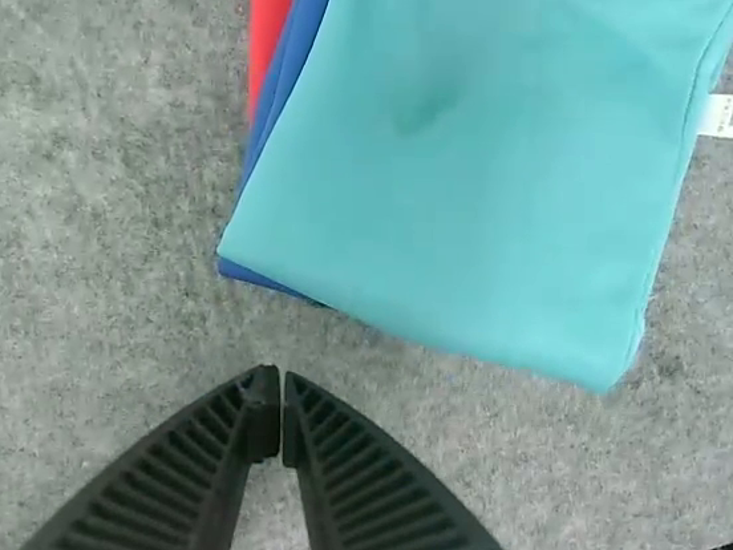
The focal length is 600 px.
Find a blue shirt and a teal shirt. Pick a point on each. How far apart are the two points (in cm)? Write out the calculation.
Blue shirt: pixel (283, 87), depth ≈ 21.9 cm
Teal shirt: pixel (480, 169), depth ≈ 20.0 cm
Offset across the image ≈ 7.5 cm
Depth offset = 21.9 − 20.0 = 1.9 cm
Straight-line distance = √(offset across the image² + depth offset²) = √(7.5² + 1.9²) = 7.7 cm
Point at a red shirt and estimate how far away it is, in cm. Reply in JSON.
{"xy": [272, 21], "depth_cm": 23.7}
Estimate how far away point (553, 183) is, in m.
0.196
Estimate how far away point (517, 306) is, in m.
0.196
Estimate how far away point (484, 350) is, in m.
0.199
